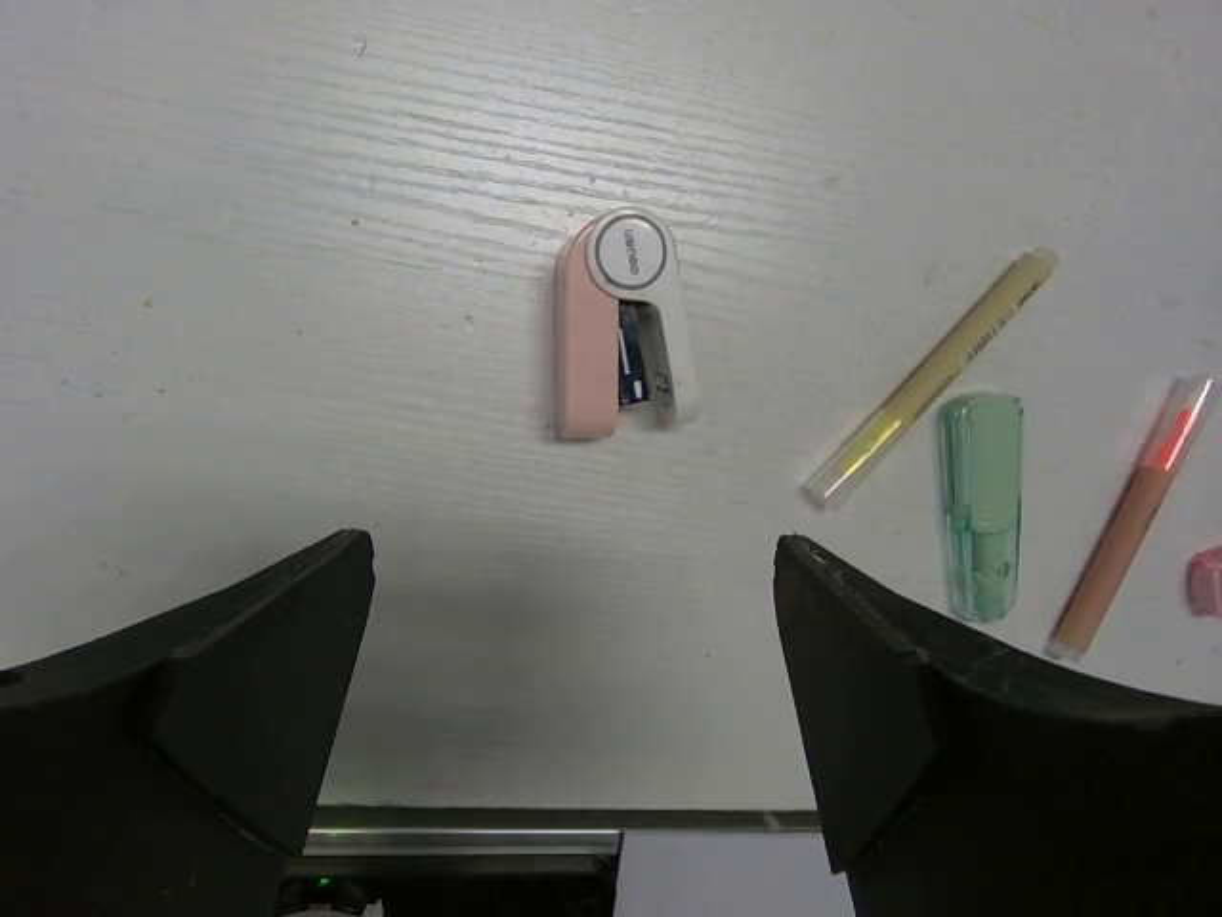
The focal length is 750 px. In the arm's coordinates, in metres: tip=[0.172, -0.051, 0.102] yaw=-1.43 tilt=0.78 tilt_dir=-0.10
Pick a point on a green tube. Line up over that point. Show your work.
Green tube: pixel (980, 505)
Going straight down, the gripper lands at: (514, 481)
Gap right in the image ≈ 0.164 m
Gap up in the image ≈ -0.013 m
Image right, in the arm's axes = (cos(yaw), sin(yaw)) = (cos(-1.43), sin(-1.43)) = (0.140, -0.990)
Image up, in the arm's axes = (-sin(yaw), cos(yaw)) = (0.990, 0.140)
Move = gap right × image right + gap up × image up = 0.164 × (0.140, -0.990) + (-0.013) × (0.990, 0.140) = (0.010, -0.164) m
New position = tip + move = (0.172, -0.051) + (0.010, -0.164) = (0.182, -0.215) m
Length of the move = √(0.010² + (-0.164)²) = 0.164 m
Lined up before the move (within 0.02 m)? 0.164 ≥ 0.02, so no
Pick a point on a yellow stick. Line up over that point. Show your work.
Yellow stick: pixel (930, 377)
Going straight down, the gripper lands at: (514, 481)
Gap right in the image ≈ 0.143 m
Gap up in the image ≈ 0.032 m
Image right, in the arm's axes = (cos(yaw), sin(yaw)) = (cos(-1.43), sin(-1.43)) = (0.140, -0.990)
Image up, in the arm's axes = (-sin(yaw), cos(yaw)) = (0.990, 0.140)
Move = gap right × image right + gap up × image up = 0.143 × (0.140, -0.990) + 0.032 × (0.990, 0.140) = (0.052, -0.137) m
New position = tip + move = (0.172, -0.051) + (0.052, -0.137) = (0.224, -0.188) m
Length of the move = √(0.052² + (-0.137)²) = 0.147 m
Lined up before the move (within 0.02 m)? 0.147 ≥ 0.02, so no
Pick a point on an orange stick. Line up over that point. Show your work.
Orange stick: pixel (1131, 516)
Going straight down, the gripper lands at: (514, 481)
Gap right in the image ≈ 0.234 m
Gap up in the image ≈ -0.021 m
Image right, in the arm's axes = (cos(yaw), sin(yaw)) = (cos(-1.43), sin(-1.43)) = (0.140, -0.990)
Image up, in the arm's axes = (-sin(yaw), cos(yaw)) = (0.990, 0.140)
Move = gap right × image right + gap up × image up = 0.234 × (0.140, -0.990) + (-0.021) × (0.990, 0.140) = (0.012, -0.235) m
New position = tip + move = (0.172, -0.051) + (0.012, -0.235) = (0.184, -0.286) m
Length of the move = √(0.012² + (-0.235)²) = 0.235 m
Lined up before the move (within 0.02 m)? 0.235 ≥ 0.02, so no
